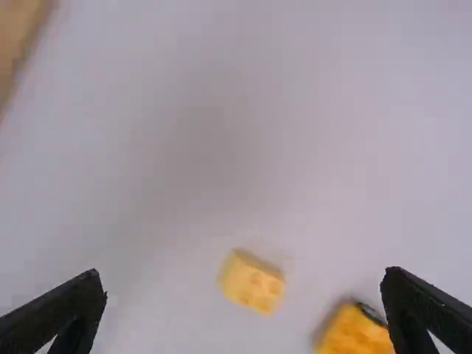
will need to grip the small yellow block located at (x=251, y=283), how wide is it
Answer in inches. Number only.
1.5

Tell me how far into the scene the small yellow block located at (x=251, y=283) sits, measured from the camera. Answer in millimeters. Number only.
225

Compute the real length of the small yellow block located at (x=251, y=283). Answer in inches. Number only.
2.1

